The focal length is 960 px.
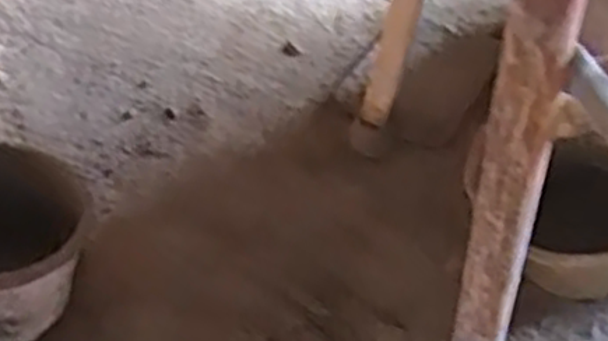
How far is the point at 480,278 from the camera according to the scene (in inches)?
30.13

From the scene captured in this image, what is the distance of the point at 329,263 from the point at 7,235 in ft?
1.209

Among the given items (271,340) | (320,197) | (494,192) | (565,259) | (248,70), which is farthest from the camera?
(248,70)

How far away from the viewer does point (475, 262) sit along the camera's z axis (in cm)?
75.3

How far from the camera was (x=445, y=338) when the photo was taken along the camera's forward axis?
3.624ft

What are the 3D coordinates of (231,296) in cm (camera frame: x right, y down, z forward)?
(-8.6, 15.0, 113.2)

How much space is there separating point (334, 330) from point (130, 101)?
1.543 feet

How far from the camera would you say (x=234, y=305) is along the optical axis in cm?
112.3

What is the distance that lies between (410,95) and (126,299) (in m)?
0.529

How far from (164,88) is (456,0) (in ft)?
1.549

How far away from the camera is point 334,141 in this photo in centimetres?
127.7

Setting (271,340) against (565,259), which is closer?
(565,259)

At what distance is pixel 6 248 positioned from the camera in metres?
1.066

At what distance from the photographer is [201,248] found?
1181 mm

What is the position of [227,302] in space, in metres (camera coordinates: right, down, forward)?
(-0.090, 0.155, 1.127)

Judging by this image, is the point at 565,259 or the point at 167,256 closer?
the point at 565,259

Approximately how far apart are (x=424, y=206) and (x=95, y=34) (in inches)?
22.71

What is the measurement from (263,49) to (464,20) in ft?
1.001

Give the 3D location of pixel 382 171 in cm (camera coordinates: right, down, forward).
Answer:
(10.1, 0.1, 123.5)

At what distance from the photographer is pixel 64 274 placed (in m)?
1.055

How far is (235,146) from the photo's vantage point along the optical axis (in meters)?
1.288

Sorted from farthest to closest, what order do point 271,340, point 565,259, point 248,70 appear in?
point 248,70, point 271,340, point 565,259
